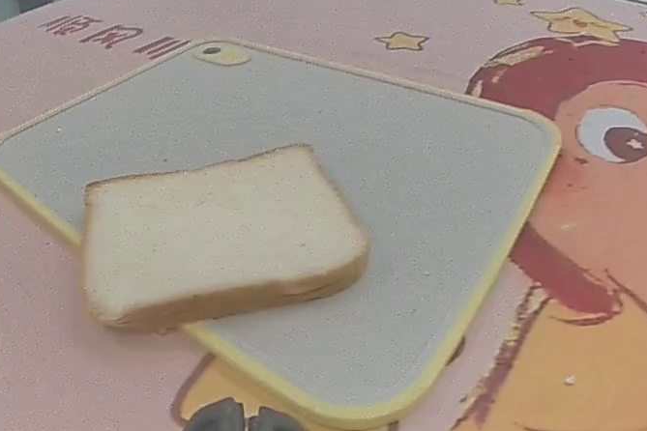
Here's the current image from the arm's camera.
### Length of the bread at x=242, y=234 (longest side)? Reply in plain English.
The overall length of the bread at x=242, y=234 works out to 9.9 centimeters.

